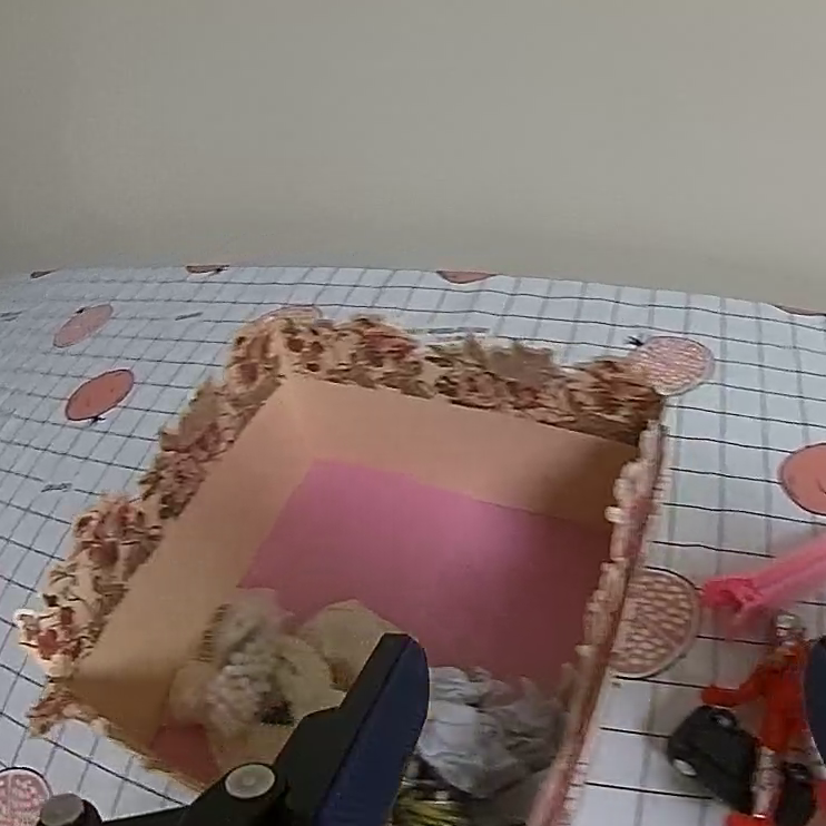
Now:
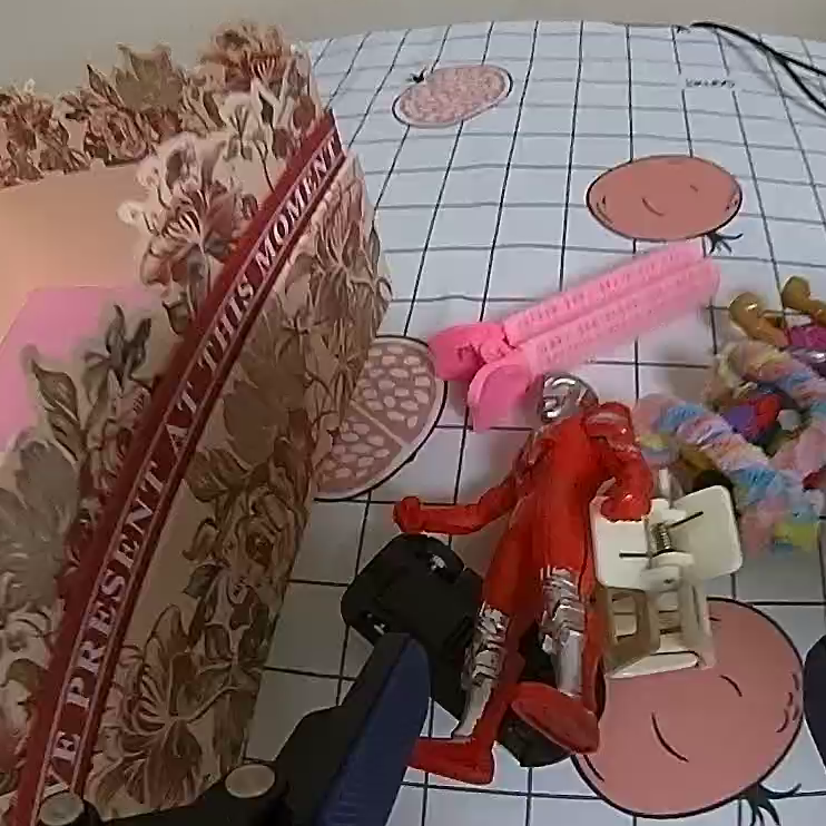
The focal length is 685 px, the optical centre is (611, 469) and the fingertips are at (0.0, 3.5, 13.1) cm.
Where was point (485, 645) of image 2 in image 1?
[763, 770]
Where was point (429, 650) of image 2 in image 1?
[723, 772]
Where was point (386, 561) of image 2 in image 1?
[691, 721]
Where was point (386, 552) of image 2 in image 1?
[692, 716]
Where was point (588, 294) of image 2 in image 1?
[797, 558]
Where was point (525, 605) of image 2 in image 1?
[788, 748]
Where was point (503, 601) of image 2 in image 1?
[774, 747]
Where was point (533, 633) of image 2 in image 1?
[795, 763]
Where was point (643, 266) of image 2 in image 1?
out of view
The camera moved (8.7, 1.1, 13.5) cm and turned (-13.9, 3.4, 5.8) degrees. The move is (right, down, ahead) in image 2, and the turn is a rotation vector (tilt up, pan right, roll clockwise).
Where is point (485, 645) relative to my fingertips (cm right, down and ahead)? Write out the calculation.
Match in image 1: (763, 770)
Lens distortion: too large to triangulate
Depth ≈ 15.1 cm
Right of the camera ≈ -2.9 cm
Down from the camera ≈ 4.0 cm
From the fingertips = (right, down, depth) − fingertips = (-2.9, 4.0, 15.1) − (0.0, 3.5, 13.1) = (-2.9, 0.5, 2.0) cm
Between the fingers? no
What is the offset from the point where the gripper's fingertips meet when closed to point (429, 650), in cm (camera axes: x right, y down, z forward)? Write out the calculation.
Match in image 1: (723, 772)
Lens distortion: too large to triangulate
Depth ≈ 16.3 cm
Right of the camera ≈ -4.6 cm
Down from the camera ≈ 4.5 cm
From the fingertips = (right, down, depth) − fingertips = (-4.6, 4.5, 16.3) − (0.0, 3.5, 13.1) = (-4.6, 1.0, 3.2) cm
Between the fingers? no
